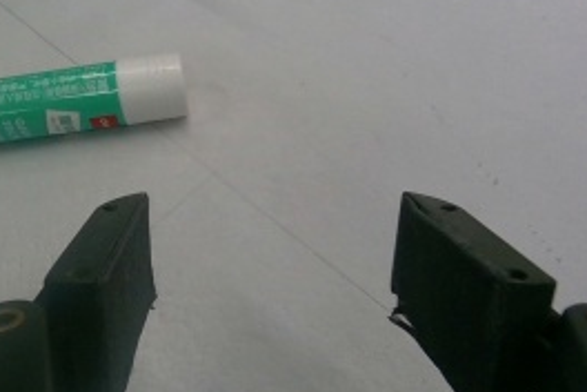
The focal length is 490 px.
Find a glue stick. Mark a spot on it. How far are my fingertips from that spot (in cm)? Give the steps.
Where the fingertips would meet: pixel (268, 230), depth ~ 11.2 cm
Glue stick: pixel (125, 92), depth ~ 18.4 cm
Forward = object depth - fingertip depth = 18.4 - 11.2 = 7.2 cm
Right of the fingertips ~ -4.9 cm
Down from the fingertips ~ -4.8 cm
Total distance = sqrt(forward**2 + right**2 + down**2) = sqrt(7.2**2 + (-4.9)**2 + (-4.8)**2) = 9.9 cm
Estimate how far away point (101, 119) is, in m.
0.189
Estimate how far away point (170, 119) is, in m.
0.205
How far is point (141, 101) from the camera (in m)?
0.186
